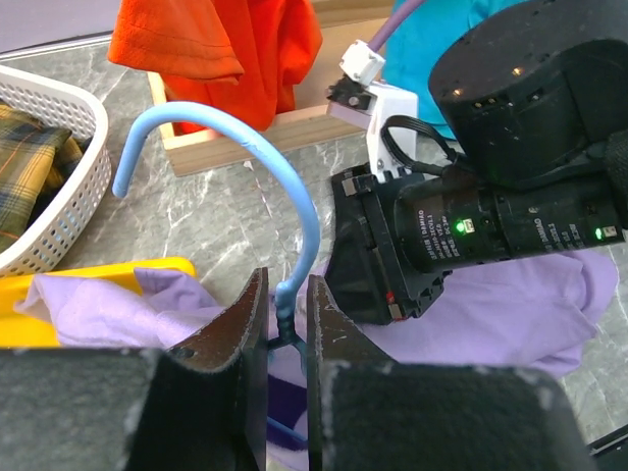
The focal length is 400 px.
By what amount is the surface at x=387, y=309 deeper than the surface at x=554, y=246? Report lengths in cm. About 6.0 cm further away.
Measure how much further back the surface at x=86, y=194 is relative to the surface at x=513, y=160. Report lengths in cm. 23.8 cm behind.
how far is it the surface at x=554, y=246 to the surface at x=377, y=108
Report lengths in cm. My estimate is 12.2 cm.
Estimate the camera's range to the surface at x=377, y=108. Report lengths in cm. Approximately 23.9 cm.
